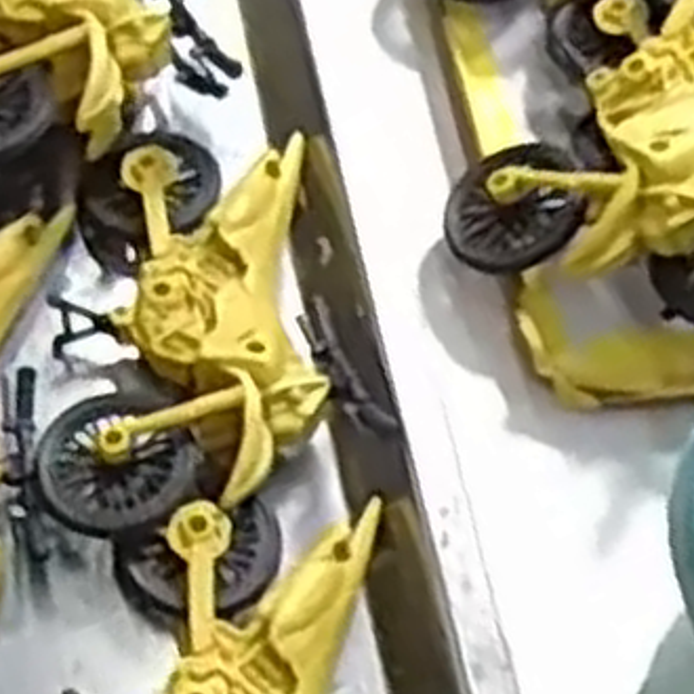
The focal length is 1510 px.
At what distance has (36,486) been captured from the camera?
347 mm

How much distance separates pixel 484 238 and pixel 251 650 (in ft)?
0.405

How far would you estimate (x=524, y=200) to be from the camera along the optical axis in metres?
0.390

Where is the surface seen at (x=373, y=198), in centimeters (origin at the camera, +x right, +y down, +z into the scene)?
(0.7, -4.0, 41.3)

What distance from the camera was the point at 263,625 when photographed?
13.24 inches

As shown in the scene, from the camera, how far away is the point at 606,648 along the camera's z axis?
0.364 meters

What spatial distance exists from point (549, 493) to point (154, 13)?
156mm

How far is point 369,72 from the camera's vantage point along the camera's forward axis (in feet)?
1.430

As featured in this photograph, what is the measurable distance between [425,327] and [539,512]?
0.189 ft

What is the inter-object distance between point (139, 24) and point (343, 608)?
0.502 feet

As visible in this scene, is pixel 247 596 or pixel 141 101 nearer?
pixel 247 596

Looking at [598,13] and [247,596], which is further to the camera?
[598,13]

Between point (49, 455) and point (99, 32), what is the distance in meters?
0.106

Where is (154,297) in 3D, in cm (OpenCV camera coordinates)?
(-4.7, -1.2, 36.9)

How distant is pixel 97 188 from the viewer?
0.399 m

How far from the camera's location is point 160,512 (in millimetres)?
347

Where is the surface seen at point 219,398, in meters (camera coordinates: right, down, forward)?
(-0.030, 0.012, 0.352)

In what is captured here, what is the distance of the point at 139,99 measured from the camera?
41.8 cm

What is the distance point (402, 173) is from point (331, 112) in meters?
0.027

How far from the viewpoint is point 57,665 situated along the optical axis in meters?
0.343
